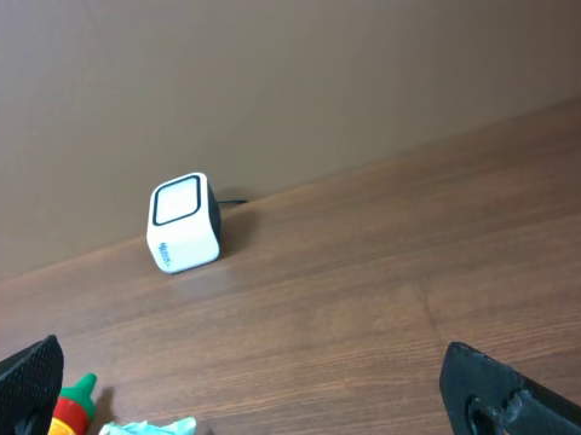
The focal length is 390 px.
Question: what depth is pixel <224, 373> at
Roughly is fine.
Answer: approximately 13 inches

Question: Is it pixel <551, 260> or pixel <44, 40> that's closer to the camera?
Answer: pixel <551, 260>

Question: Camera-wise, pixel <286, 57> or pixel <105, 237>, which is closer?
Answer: pixel <286, 57>

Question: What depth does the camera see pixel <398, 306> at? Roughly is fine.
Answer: approximately 14 inches

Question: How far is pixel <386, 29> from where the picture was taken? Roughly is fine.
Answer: approximately 21 inches

